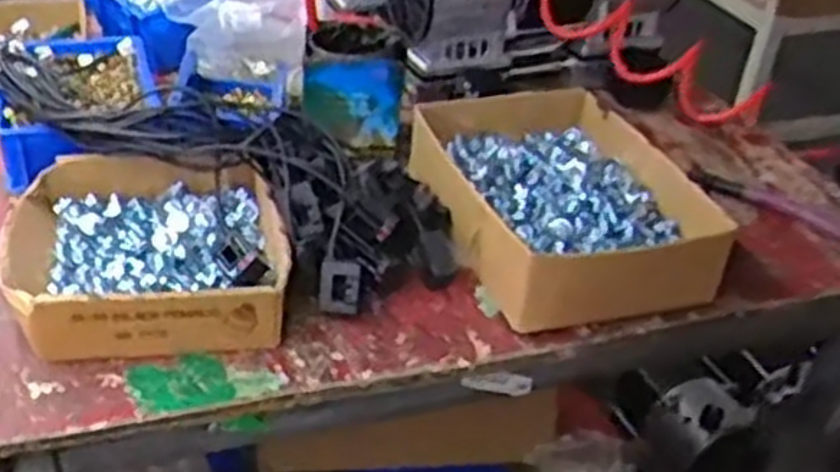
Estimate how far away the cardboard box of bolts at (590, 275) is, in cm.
81.9
